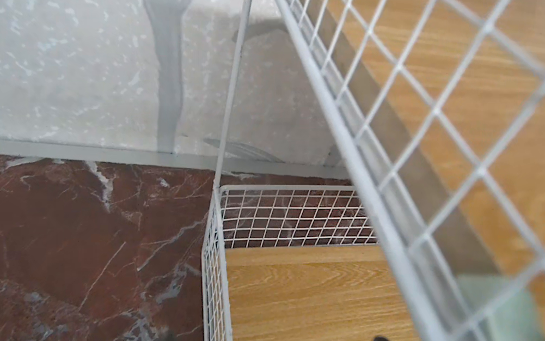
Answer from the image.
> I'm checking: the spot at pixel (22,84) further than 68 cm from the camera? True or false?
False
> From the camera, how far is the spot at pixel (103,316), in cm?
About 27.5 cm
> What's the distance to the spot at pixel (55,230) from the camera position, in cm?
About 31.1 cm
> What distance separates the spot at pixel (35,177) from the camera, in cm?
About 34.1 cm
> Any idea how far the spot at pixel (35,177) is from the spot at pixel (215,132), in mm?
About 179 mm
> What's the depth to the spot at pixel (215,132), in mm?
About 418 mm
